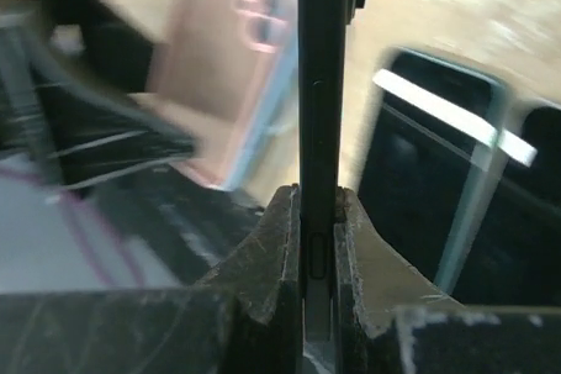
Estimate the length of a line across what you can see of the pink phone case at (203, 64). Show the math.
True size ≈ 7.7 cm
Edge pixels: (157, 50), (266, 83)
Apparent size = √((266 − 157)² + (83 − 50)²) = 114 px
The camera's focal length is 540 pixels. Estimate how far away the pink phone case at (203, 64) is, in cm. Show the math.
Distance = focal length × true size ÷ apparent size = 540 × 7.7 ÷ 114 = 36.5 cm
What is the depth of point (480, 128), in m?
0.264
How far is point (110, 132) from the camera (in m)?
0.285
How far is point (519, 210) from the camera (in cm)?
25.6
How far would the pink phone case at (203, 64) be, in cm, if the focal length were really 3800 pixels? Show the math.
Distance = focal length × true size ÷ apparent size = 3800 × 7.7 ÷ 114 = 256.7 cm
